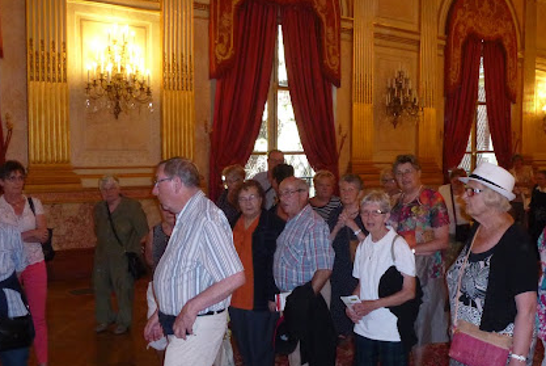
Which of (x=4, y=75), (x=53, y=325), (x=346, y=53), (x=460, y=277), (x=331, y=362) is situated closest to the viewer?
(x=460, y=277)

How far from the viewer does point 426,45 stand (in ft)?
38.5

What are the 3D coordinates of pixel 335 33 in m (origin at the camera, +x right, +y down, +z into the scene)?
(0.99, -2.35, 10.23)

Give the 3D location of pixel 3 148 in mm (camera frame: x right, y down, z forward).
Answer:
(-3048, -382, 7599)

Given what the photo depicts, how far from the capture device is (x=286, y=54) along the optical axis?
9.74m

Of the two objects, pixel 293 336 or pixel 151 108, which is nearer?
pixel 293 336

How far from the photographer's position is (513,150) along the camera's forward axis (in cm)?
1363

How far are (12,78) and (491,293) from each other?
6.64 m

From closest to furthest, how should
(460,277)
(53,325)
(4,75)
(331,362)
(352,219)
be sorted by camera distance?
(460,277) < (331,362) < (352,219) < (53,325) < (4,75)

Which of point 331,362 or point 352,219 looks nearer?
point 331,362

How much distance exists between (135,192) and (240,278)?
5.74m

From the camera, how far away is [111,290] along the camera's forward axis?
20.2 ft

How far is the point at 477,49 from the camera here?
498 inches

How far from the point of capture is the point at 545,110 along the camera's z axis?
14455 millimetres

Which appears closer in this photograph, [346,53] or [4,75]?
[4,75]

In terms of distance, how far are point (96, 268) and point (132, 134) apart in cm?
286

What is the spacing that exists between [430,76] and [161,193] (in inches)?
377

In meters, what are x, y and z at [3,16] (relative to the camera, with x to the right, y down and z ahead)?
(-3.05, -1.89, 7.66)

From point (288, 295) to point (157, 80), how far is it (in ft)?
18.1

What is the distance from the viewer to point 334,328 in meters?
3.82

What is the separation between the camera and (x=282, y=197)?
3.95 m

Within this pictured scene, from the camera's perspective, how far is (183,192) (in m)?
3.15

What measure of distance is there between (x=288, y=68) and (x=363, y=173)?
221 centimetres
